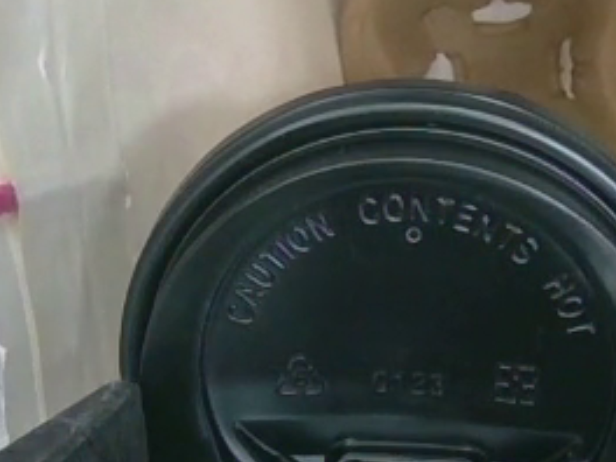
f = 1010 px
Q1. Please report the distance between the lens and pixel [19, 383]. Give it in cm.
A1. Roughly 16.7cm.

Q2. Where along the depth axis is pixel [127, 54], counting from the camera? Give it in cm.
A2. Roughly 20.0cm.

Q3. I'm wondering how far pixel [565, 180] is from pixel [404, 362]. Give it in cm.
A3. Roughly 3.3cm.

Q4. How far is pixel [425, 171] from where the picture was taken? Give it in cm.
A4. Roughly 13.0cm.

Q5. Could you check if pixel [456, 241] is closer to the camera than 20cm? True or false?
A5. True.

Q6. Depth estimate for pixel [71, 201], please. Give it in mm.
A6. Roughly 177mm.

